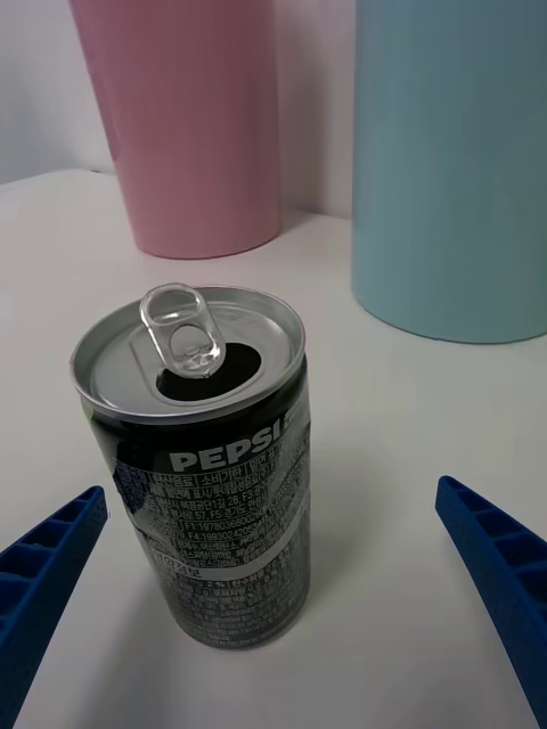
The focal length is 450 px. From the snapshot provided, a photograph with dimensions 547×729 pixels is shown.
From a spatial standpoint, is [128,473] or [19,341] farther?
[19,341]

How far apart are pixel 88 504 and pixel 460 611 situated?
125 mm

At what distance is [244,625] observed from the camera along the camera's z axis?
0.131 m

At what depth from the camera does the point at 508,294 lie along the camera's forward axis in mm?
251

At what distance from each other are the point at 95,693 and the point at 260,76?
0.396 meters

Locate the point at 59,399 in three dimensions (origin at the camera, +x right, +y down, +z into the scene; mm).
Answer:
(-120, 18, 256)

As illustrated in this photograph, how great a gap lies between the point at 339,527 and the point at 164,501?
0.100m

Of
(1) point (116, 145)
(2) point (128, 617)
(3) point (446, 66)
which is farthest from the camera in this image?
(1) point (116, 145)

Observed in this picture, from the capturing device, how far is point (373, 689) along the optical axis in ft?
0.431

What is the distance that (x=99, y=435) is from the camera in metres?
0.094

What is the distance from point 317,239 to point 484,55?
0.243 meters

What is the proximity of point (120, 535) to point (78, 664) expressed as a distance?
47mm

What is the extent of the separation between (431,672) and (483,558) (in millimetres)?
52

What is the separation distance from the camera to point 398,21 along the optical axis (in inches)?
7.98

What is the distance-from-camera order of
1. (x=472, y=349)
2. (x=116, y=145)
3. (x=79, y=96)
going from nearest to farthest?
1. (x=472, y=349)
2. (x=116, y=145)
3. (x=79, y=96)

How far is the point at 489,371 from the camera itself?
0.249m

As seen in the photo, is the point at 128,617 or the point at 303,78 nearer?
the point at 128,617

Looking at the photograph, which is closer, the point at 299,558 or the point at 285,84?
the point at 299,558

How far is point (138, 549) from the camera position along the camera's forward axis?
0.573 ft

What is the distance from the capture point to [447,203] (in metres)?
0.231

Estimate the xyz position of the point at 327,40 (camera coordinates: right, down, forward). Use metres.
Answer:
(0.051, -0.284, 0.384)

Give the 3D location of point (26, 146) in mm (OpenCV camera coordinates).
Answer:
(-453, -415, 828)

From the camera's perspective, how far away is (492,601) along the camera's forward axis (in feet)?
0.339
